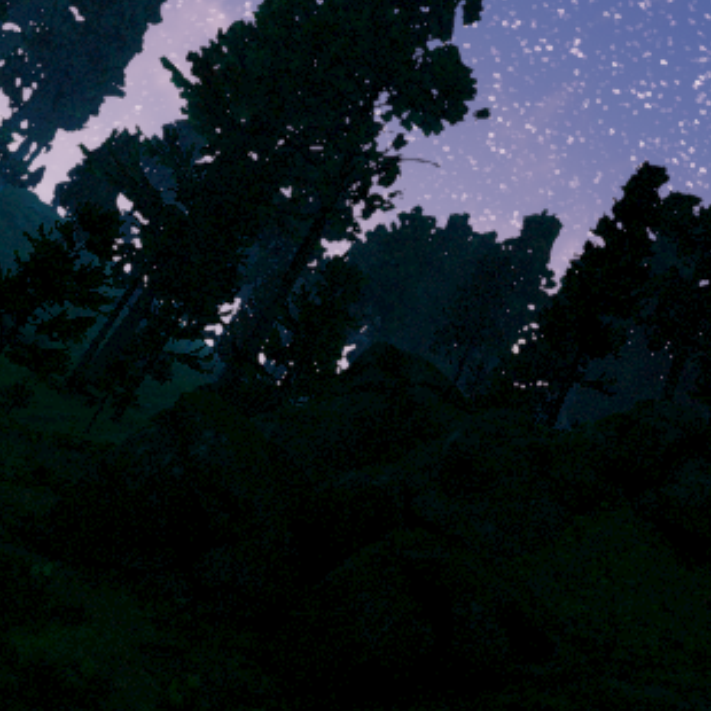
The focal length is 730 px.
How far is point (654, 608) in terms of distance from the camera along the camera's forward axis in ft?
63.6

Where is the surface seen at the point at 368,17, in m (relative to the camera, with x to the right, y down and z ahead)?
(1.23, -29.39, 62.44)

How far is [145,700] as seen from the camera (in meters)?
11.8

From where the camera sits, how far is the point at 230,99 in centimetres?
7435

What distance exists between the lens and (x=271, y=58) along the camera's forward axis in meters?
67.3

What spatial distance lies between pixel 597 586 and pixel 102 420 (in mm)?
45213

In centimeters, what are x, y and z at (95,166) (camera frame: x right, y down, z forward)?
(-2443, -1828, 7257)

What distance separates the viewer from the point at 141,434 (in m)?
20.2

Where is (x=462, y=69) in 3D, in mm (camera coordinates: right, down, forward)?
(9683, -25793, 64117)

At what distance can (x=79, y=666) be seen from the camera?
1230 cm

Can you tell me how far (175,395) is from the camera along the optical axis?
262ft

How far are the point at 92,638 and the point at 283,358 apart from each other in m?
41.5

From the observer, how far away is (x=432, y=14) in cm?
7467

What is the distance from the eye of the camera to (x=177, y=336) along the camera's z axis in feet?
205

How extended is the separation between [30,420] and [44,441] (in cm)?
2089
